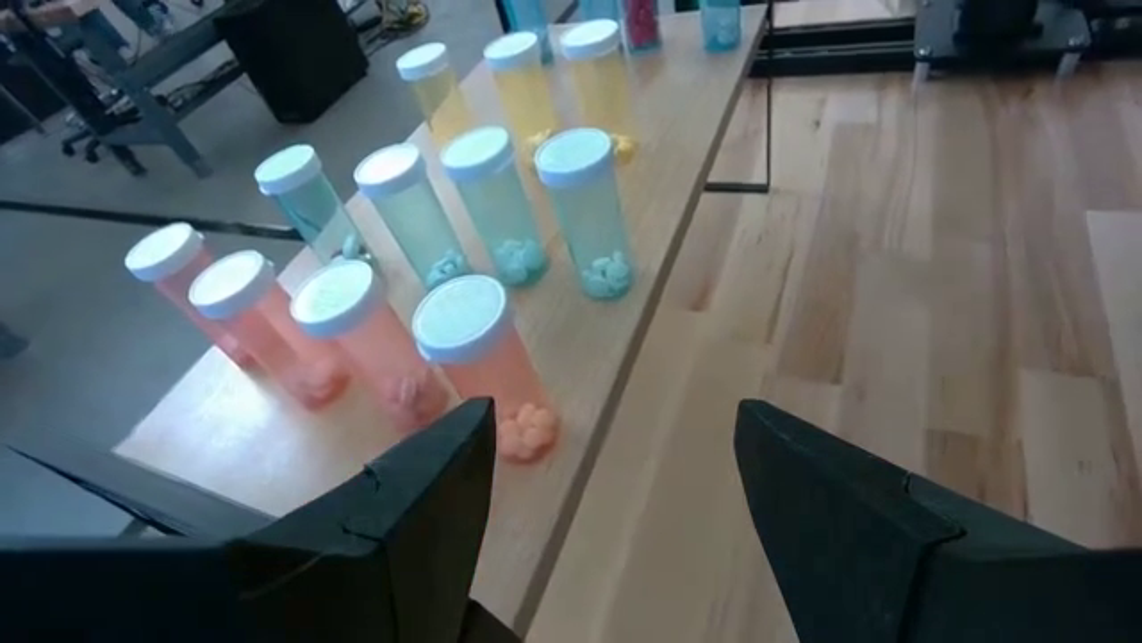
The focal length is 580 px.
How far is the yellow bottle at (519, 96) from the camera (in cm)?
27.2
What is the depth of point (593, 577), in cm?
29.7
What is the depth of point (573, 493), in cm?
17.8
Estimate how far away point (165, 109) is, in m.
2.810
